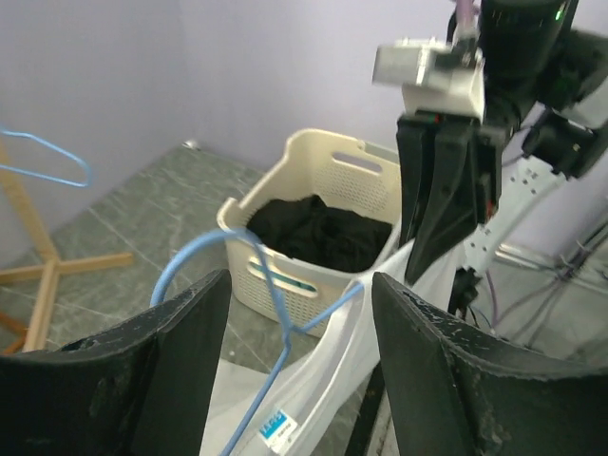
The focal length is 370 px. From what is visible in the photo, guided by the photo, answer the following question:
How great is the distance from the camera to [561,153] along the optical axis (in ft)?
1.690

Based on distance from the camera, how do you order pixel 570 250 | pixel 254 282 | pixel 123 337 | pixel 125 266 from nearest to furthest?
1. pixel 123 337
2. pixel 254 282
3. pixel 125 266
4. pixel 570 250

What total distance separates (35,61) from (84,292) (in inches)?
16.17

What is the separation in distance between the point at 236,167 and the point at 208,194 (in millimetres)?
135

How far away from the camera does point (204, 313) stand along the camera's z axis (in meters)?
0.114

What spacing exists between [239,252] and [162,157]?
57.6 cm

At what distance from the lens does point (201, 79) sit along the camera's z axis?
0.959 meters

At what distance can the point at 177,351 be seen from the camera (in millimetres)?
92

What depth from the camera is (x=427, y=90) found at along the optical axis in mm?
261

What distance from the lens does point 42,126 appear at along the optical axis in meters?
0.684

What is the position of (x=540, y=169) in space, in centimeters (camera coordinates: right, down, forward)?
(34.4, -8.8, 53.4)

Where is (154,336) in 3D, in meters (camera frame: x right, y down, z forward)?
(-0.033, 0.024, 0.083)

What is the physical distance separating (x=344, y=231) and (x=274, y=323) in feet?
0.703

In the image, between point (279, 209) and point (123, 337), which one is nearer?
point (123, 337)

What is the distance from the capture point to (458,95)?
25.0 cm

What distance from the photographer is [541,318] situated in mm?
924

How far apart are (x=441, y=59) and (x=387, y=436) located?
0.517 metres

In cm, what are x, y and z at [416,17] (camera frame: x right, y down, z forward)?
(20.9, -39.3, 68.0)

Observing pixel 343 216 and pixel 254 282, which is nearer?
pixel 254 282

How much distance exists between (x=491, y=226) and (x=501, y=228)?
1.3 centimetres

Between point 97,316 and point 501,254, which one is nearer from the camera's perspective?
point 97,316

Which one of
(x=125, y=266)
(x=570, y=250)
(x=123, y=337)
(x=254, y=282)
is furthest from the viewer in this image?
(x=570, y=250)

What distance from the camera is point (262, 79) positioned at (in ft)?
2.913
